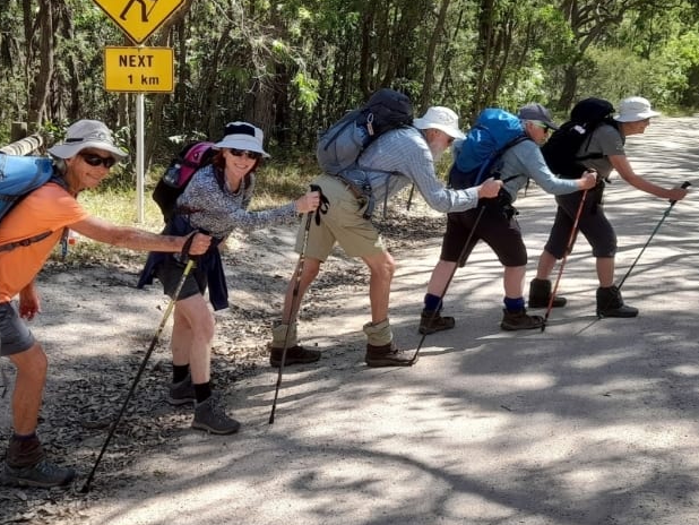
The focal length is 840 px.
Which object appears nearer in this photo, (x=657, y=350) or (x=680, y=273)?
(x=657, y=350)

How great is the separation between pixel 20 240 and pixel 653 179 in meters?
15.3

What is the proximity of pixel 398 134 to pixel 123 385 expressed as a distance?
2497 millimetres

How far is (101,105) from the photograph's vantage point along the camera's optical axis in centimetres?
1707

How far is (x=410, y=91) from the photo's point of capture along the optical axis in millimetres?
20271

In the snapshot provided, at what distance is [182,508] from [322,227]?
7.89 ft

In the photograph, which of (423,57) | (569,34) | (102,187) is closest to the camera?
(102,187)

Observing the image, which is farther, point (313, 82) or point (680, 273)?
point (313, 82)

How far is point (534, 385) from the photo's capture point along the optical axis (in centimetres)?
553

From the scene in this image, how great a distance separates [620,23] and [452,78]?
2704 centimetres

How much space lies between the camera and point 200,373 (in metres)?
4.81

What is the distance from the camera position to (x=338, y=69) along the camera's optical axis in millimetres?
19621

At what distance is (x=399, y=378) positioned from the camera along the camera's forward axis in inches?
228

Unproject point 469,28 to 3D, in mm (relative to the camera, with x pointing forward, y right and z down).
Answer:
(22610, 3225, -6257)

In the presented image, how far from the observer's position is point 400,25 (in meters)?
18.8

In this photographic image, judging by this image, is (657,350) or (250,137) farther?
(657,350)

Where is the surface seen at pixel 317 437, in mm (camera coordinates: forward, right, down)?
(4807, -184, 992)

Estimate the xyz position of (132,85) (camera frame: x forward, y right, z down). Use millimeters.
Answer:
(9276, -2412, -1971)

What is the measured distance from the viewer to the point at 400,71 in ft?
65.7

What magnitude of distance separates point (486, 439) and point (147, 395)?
2.28m

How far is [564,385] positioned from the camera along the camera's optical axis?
5.51 metres

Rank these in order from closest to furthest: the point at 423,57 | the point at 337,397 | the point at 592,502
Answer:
the point at 592,502, the point at 337,397, the point at 423,57

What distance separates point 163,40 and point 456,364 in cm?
772
